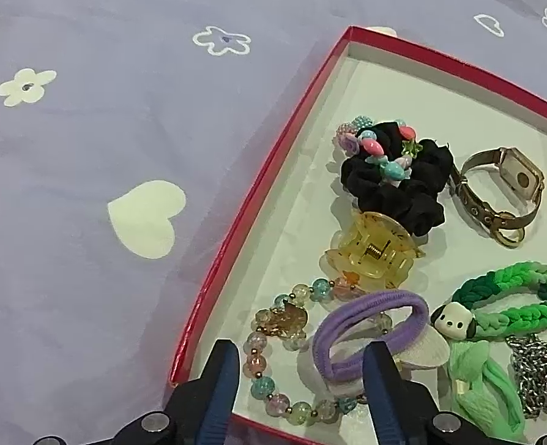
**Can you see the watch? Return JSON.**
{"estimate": true}

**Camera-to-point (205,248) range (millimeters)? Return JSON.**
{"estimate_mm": 163}

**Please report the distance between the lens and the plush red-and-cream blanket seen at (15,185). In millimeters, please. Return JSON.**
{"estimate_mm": null}

